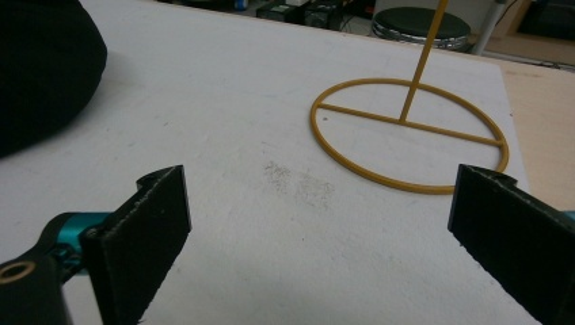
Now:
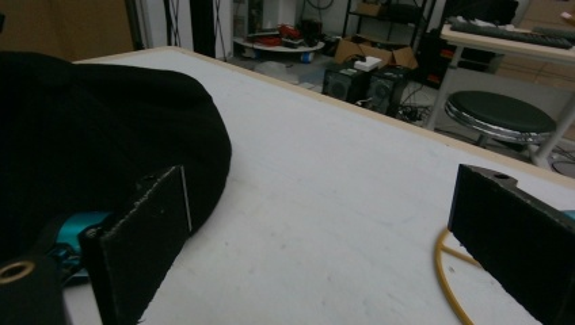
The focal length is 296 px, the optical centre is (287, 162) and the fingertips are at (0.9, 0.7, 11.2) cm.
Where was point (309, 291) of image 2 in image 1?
[187, 150]
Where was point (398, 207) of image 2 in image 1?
[285, 84]
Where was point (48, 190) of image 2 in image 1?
out of view
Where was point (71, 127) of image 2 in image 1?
out of view
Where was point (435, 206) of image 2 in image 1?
[321, 79]
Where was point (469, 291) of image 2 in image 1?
[337, 131]
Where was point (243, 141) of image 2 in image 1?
[136, 53]
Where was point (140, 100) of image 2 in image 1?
out of view
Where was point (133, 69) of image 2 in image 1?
out of view
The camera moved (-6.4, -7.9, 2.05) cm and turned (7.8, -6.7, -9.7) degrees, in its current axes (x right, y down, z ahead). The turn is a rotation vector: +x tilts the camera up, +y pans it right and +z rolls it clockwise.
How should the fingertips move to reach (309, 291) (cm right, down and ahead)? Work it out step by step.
In image 1: (187, 150)
Lens distortion: small
With the camera's turn undone = (187, 150) rotated by (-7.8, 6.7, 9.7) degrees = (224, 177)
Disparity in y = 177 − 291 = -114 px
Pixels from centre = 177 − 162 = 15 px
Depth = (focal length × move down − pixels from centre × move ahead) ÷ disparity = (296 × (-7.9) − 15 × 2.05) ÷ (-114) = (-2338.4 − 30.75) ÷ (-114) = -2369.15 ÷ (-114) = 20.8 cm
Right of the camera = (x − centre x) × depth ÷ focal length = (309 − 287) × 20.8 ÷ 296 = 1.5 cm
Down from the camera = (y − centre y) × depth ÷ focal length = (291 − 162) × 20.8 ÷ 296 = 9.1 cm
Offset = (right, down, depth) − fingertips = (1.5, 9.1, 20.8) − (0.9, 0.7, 11.2) = (0.6, 8.4, 9.6) cm
If I closed now, would that point be between the fingertips? no
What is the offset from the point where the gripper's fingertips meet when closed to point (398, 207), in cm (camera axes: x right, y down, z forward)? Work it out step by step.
In image 1: (285, 84)
Lens distortion: small
With the camera's turn undone = (285, 84) rotated by (-7.8, 6.7, 9.7) degrees = (329, 129)
Disparity in y = 129 − 207 = -78 px
Pixels from centre = 129 − 162 = -33 px
Depth = (focal length × move down − pixels from centre × move ahead) ÷ disparity = (296 × (-7.9) − (-33) × 2.05) ÷ (-78) = (-2338.4 − (-67.65)) ÷ (-78) = -2270.75 ÷ (-78) = 29.1 cm
Right of the camera = (x − centre x) × depth ÷ focal length = (398 − 287) × 29.1 ÷ 296 = 10.9 cm
Down from the camera = (y − centre y) × depth ÷ focal length = (207 − 162) × 29.1 ÷ 296 = 4.4 cm
Offset = (right, down, depth) − fingertips = (10.9, 4.4, 29.1) − (0.9, 0.7, 11.2) = (10.0, 3.7, 17.9) cm
If I closed now, would that point be between the fingertips? no
